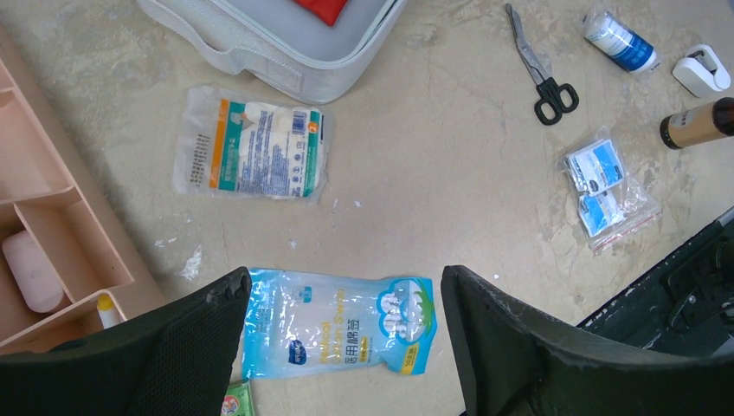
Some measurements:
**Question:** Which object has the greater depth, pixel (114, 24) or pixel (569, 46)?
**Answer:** Pixel (569, 46)

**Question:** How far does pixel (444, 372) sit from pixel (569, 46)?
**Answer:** 40.2 centimeters

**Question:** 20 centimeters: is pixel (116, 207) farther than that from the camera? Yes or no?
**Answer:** Yes

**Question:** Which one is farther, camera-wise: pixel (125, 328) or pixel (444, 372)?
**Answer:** Pixel (444, 372)

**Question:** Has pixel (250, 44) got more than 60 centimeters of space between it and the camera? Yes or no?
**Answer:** No

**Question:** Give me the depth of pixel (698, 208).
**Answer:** 47.5 centimeters

